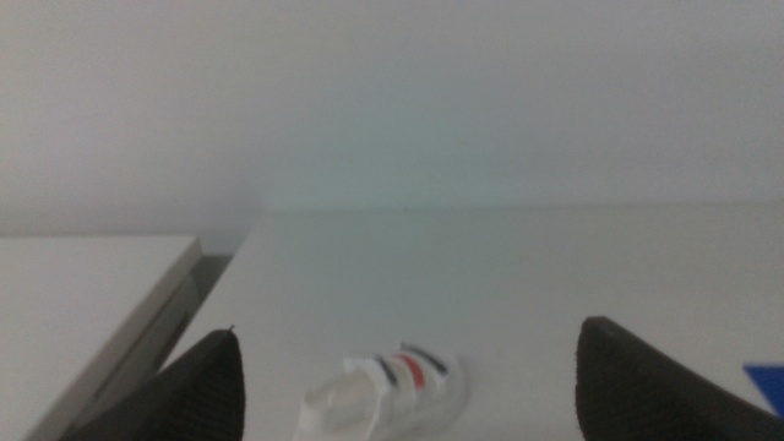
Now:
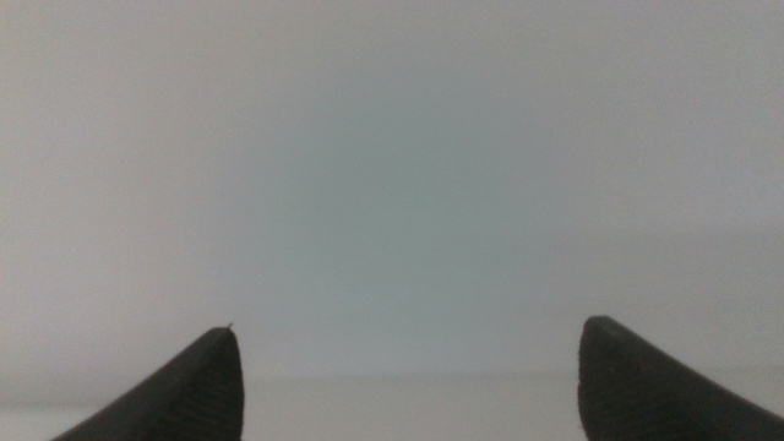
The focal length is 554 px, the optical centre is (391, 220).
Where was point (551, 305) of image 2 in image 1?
[592, 133]
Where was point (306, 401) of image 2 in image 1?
[333, 224]
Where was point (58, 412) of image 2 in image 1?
[92, 229]
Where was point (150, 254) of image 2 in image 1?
[166, 68]
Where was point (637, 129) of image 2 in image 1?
out of view
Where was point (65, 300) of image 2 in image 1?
[85, 117]
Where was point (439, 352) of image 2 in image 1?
[468, 180]
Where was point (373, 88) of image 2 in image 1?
out of view
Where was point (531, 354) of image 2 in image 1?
[564, 184]
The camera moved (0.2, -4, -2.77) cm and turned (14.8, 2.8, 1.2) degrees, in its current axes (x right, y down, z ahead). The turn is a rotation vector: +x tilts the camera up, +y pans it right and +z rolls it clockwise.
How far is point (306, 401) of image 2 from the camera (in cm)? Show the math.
Match in image 1: (333, 224)
Lens distortion: small
Without the rotation = (333, 224) rotated by (-14.8, -2.8, -1.2) degrees = (304, 373)
Disparity in y = 373 - 401 = -28 px
Pixels from centre = 373 - 220 = 153 px
Depth = (focal length · move down - pixels from centre · move ahead) / disparity = (554 · (-4) - 153 · (-2.77)) / (-28) = (-2216 - (-423.81)) / (-28) = -1792.19 / (-28) = 64.0 cm
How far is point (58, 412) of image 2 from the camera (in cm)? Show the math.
Match in image 1: (92, 229)
Lens distortion: small
Without the rotation = (92, 229) rotated by (-14.8, -2.8, -1.2) degrees = (45, 386)
Disparity in y = 386 - 412 = -26 px
Pixels from centre = 386 - 220 = 166 px
Depth = (focal length · move down - pixels from centre · move ahead) / disparity = (554 · (-4) - 166 · (-2.77)) / (-26) = (-2216 - (-459.82)) / (-26) = -1756.18 / (-26) = 67.5 cm
